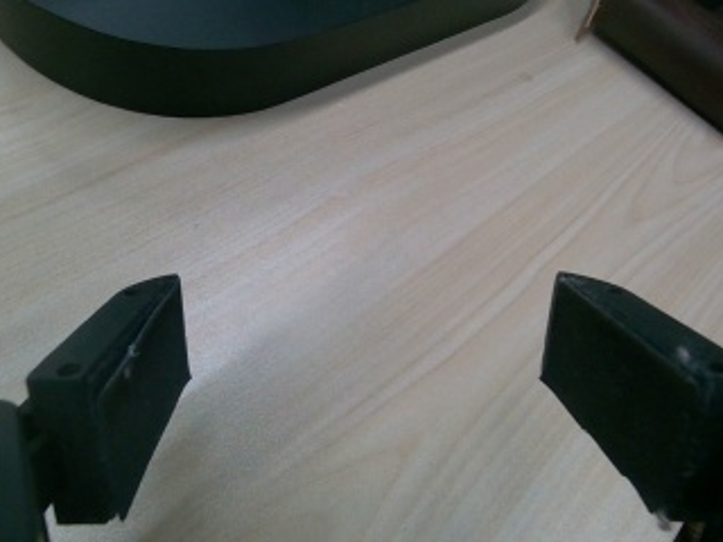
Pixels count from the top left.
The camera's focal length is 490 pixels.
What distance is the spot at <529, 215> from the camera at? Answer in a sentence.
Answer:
From where the picture was taken, the spot at <529, 215> is about 0.194 m away.
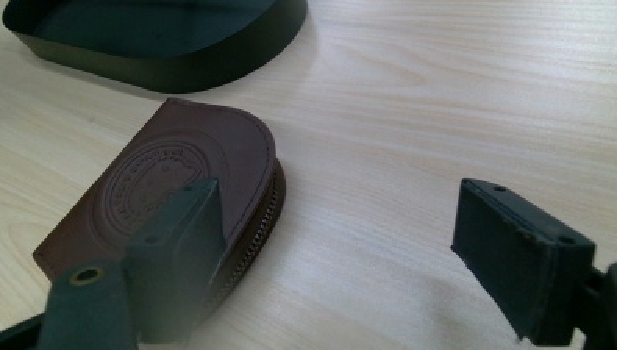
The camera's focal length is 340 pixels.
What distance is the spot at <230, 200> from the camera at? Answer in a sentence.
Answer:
From where the picture was taken, the spot at <230, 200> is about 0.141 m away.
